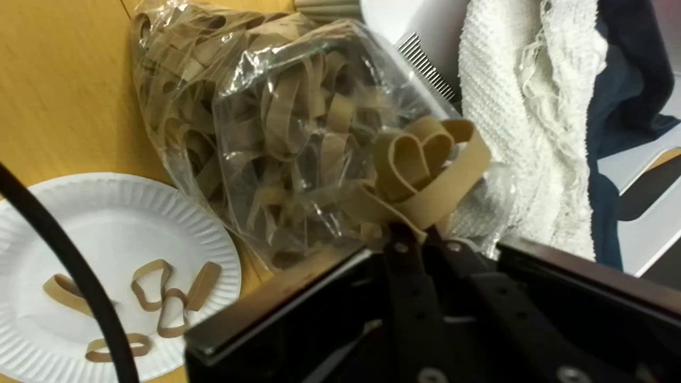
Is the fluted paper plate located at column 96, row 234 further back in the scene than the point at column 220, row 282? No
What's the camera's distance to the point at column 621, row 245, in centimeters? 37.5cm
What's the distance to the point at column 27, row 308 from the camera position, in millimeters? 336mm
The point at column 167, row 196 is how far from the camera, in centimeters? 33.1cm
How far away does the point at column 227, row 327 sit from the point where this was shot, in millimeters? 89mm
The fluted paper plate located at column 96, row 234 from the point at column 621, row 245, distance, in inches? 18.9in
